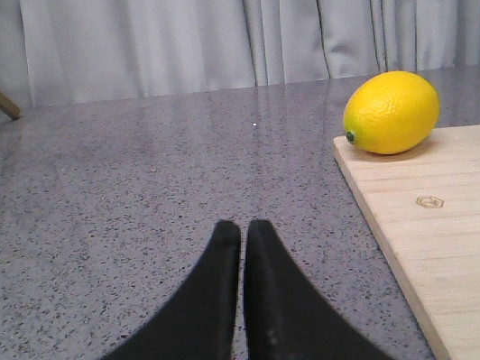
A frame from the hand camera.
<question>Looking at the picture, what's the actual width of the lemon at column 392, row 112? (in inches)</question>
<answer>3.0</answer>
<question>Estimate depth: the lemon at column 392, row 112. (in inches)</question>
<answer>13.8</answer>
